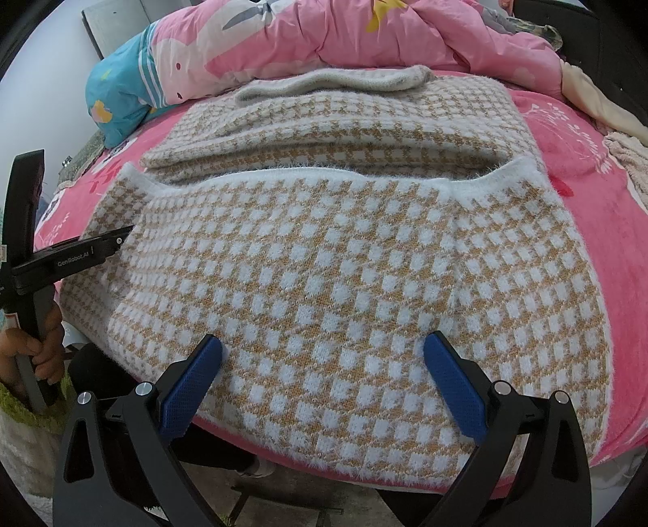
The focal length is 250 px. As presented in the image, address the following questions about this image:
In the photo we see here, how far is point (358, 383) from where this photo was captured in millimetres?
93

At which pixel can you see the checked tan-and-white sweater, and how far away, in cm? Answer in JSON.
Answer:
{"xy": [324, 259], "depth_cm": 11.6}

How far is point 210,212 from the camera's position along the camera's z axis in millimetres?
148

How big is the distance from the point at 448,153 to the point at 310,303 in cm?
12.8

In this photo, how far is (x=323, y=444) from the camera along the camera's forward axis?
0.09 meters

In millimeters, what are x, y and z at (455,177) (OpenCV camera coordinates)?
(88, -59, 138)

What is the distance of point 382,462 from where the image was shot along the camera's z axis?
8.1cm

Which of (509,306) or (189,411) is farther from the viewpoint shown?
(509,306)

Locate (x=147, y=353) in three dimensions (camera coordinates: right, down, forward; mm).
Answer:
(-98, 48, 111)

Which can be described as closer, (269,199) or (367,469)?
(367,469)

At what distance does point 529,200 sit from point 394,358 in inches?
4.70

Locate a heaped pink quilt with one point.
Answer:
[324, 37]

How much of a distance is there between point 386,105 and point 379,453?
23.8 centimetres

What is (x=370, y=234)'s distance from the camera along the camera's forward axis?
0.396 feet

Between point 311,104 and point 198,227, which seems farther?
point 311,104

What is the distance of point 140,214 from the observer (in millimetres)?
188

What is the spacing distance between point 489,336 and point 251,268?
118 mm

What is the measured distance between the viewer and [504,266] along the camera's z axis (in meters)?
0.10

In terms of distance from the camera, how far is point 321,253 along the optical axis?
4.64 inches
